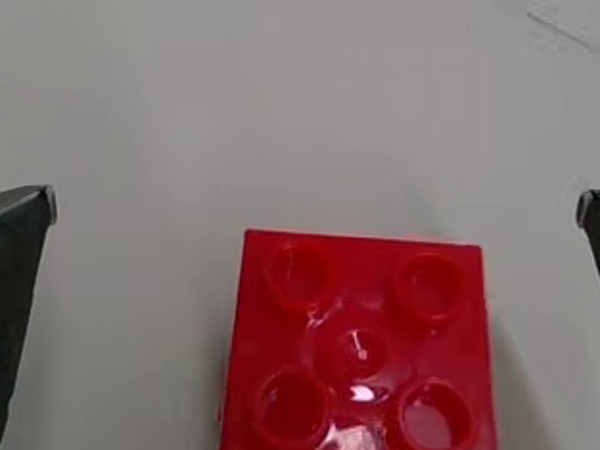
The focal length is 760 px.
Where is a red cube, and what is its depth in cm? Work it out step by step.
Pixel: (359, 380)
Endpoints: (227, 378), (493, 396)
Apparent size = sqrt((493 - 227)^2 + (396 - 378)^2) = 267 px
Real size: about 3.1 cm
Distance = focal length * real size / apparent size = 760 * 3.1 / 267 = 8.8 cm
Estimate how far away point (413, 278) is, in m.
0.096
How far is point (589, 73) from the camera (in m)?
0.155
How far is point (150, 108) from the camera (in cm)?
14.7
